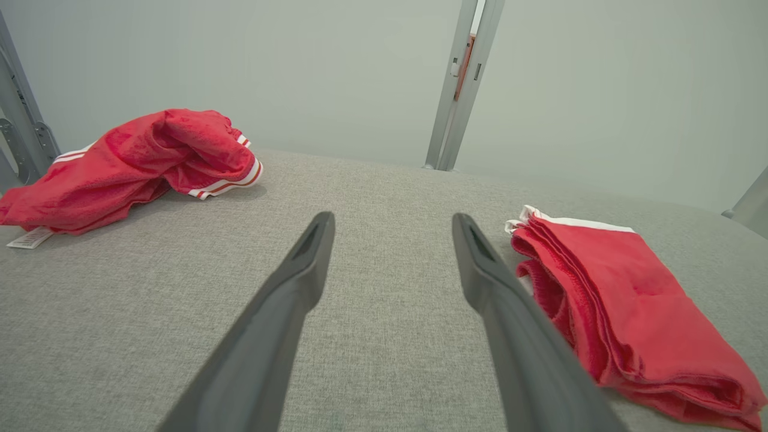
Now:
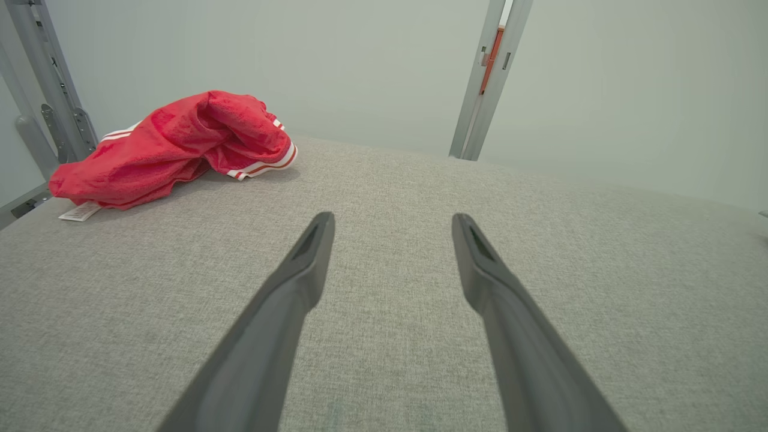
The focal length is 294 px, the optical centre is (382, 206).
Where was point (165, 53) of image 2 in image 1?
[132, 65]
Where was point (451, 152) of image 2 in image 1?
[427, 161]
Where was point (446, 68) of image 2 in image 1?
[418, 79]
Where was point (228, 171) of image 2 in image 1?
[189, 191]
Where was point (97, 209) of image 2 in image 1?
[49, 234]
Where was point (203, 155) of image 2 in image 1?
[161, 175]
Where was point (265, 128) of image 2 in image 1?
[227, 145]
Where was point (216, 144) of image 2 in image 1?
[176, 163]
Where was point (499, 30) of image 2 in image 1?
[470, 38]
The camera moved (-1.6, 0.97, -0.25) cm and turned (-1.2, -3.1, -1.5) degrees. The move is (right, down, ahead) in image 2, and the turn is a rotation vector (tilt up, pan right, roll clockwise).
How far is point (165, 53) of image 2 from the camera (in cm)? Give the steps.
Same point in image 1: (132, 65)
Lens distortion: too large to triangulate
Depth ≈ 65.0 cm
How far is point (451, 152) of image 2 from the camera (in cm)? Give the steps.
Same point in image 1: (427, 161)
Lens distortion: small
With the camera's turn undone = (427, 161) rotated by (1.2, 3.1, 1.5) degrees = (445, 156)
Parallax in x = 445 - 451 = -6 px, too small to triangulate
Depth ≈ 76.8 cm
